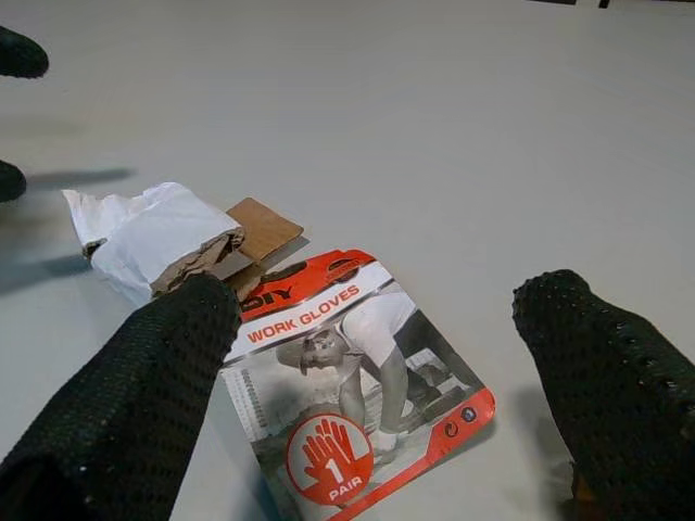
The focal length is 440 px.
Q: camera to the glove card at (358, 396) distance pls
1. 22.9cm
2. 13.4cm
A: 2.
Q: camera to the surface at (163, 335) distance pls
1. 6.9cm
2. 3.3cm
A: 1.
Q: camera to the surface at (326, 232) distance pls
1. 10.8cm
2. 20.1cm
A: 2.
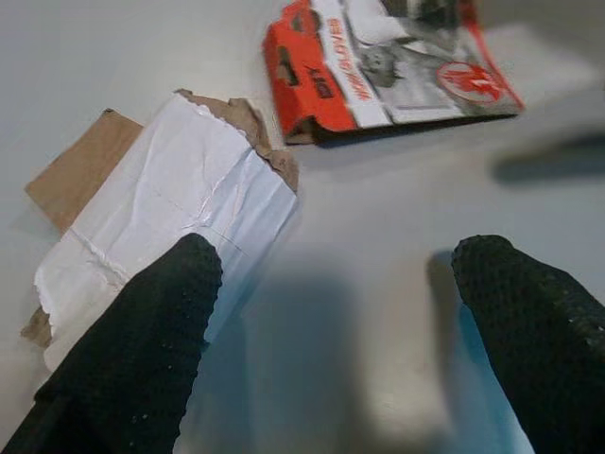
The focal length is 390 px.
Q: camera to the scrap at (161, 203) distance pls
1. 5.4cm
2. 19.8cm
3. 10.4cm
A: 3.
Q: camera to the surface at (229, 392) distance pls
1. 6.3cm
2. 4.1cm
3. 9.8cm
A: 3.
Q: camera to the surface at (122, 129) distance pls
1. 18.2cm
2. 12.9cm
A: 2.
